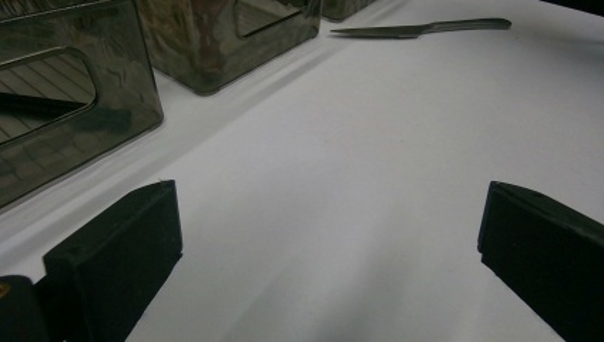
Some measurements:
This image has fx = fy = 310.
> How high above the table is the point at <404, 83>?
0.0 cm.
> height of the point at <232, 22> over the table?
4.6 cm.
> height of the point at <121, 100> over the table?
2.9 cm.
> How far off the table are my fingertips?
5.0 cm.
